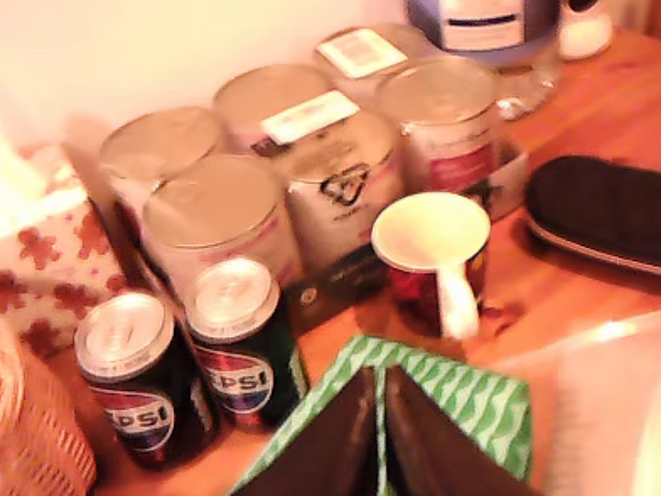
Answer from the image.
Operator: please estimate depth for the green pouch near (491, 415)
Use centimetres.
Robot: Roughly 44.3 centimetres from the viewpoint.
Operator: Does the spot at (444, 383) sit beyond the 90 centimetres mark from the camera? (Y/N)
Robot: N
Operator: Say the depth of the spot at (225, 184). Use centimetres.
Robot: Looks like 55.1 centimetres.
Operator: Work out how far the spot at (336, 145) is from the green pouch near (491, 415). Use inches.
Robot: Straight line: 9.1 inches.
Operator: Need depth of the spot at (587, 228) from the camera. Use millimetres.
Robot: I'd estimate 569 millimetres.
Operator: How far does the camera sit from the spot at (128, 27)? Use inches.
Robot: Close to 24.2 inches.
